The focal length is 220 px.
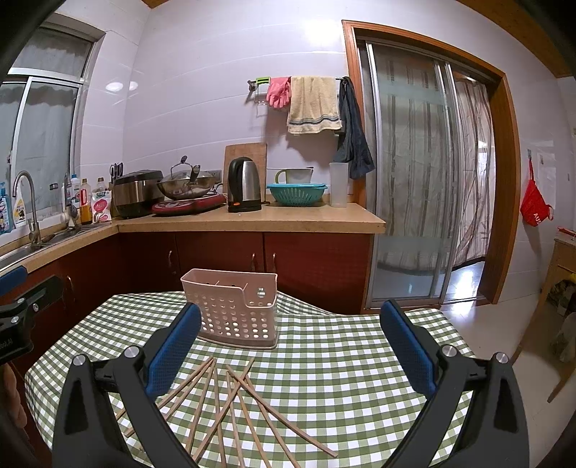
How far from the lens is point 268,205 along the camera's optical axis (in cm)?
106.5

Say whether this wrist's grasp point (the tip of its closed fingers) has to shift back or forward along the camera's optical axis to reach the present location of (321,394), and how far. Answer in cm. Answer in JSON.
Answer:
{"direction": "forward", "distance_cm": 17.0}

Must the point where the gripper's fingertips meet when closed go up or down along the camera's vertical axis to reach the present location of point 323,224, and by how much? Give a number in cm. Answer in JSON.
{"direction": "up", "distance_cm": 9.5}

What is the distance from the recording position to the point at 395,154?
1.364 meters

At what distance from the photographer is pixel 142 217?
907 millimetres

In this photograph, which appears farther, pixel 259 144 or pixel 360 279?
pixel 259 144

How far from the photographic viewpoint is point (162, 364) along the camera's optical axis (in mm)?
65

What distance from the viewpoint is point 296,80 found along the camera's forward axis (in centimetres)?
98.7

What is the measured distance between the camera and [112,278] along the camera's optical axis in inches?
30.57

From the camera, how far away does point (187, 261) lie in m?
0.820

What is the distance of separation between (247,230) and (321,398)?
575 millimetres

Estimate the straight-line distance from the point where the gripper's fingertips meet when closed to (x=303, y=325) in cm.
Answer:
39.3

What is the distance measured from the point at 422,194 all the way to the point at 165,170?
186.3cm

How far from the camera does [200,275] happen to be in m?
0.446

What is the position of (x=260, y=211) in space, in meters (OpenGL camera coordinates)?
(-0.124, 0.135, -0.931)

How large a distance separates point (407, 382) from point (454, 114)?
5.649 ft

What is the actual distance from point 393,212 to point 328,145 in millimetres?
703

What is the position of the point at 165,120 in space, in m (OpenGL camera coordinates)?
(-0.871, 0.859, -1.200)

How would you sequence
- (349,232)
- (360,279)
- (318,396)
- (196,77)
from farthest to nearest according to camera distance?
(196,77)
(360,279)
(349,232)
(318,396)

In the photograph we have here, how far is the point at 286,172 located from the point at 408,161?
963 mm

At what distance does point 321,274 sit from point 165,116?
4.818ft

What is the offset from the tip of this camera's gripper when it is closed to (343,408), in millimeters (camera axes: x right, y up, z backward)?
(83, -222, -137)

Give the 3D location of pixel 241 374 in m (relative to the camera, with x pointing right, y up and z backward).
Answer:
(-0.088, -0.238, -0.341)

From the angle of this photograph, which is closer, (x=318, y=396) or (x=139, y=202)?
(x=318, y=396)

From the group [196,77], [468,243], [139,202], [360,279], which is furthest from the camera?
[468,243]

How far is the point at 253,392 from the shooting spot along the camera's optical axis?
29.3 cm

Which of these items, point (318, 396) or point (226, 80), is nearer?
point (318, 396)
